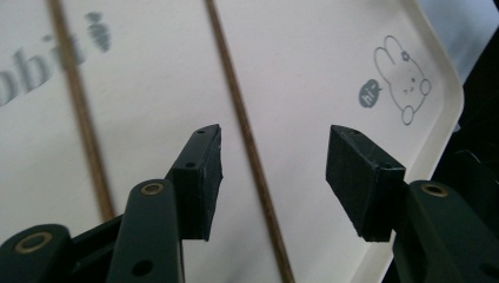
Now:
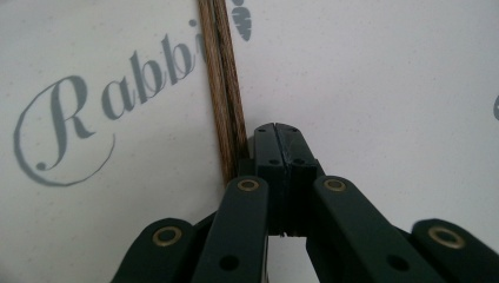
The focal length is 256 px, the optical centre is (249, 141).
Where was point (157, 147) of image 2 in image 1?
[12, 148]
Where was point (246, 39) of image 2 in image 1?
[105, 50]
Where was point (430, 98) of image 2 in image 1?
[296, 92]
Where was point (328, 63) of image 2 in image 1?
[191, 67]
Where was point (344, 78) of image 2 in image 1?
[208, 79]
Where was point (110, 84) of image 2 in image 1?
out of view
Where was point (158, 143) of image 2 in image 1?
[13, 144]
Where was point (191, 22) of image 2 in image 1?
[46, 38]
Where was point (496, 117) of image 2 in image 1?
[361, 105]
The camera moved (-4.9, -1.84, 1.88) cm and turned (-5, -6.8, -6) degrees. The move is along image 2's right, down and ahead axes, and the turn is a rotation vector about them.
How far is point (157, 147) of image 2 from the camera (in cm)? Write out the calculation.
Match in image 1: (12, 148)
Lens distortion: small
Corrected for the turn = (12, 148) rotated by (5, 6.8, 6) degrees = (64, 105)
Shift in x = 64 - 157 = -93 px
Pixels from centre = 64 - 249 = -185 px
Depth = (focal length * move right - pixels from centre * move ahead) / shift = (256 * (-4.9) - (-185) * 1.88) / (-93) = (-1254.4 - (-347.8)) / (-93) = -906.6 / (-93) = 9.7 cm
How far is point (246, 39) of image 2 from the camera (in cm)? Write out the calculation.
Match in image 1: (105, 50)
Lens distortion: small
Corrected for the turn = (105, 50) rotated by (5, 6.8, 6) degrees = (149, 17)
Shift in x = 149 - 246 = -97 px
Pixels from centre = 149 - 249 = -100 px
Depth = (focal length * move right - pixels from centre * move ahead) / shift = (256 * (-4.9) - (-100) * 1.88) / (-97) = (-1254.4 - (-188)) / (-97) = -1066.4 / (-97) = 11.0 cm
